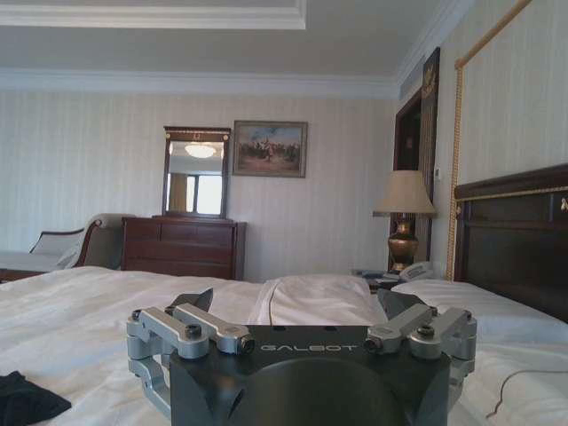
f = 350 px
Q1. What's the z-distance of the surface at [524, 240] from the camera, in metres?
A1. 1.35 meters

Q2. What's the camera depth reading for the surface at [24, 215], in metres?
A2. 3.88 meters

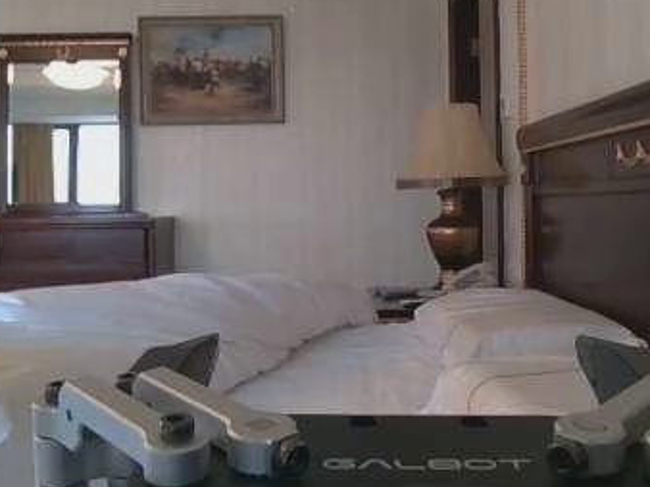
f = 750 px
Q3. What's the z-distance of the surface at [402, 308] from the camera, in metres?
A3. 2.46 meters

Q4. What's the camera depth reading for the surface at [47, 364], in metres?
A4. 1.11 meters

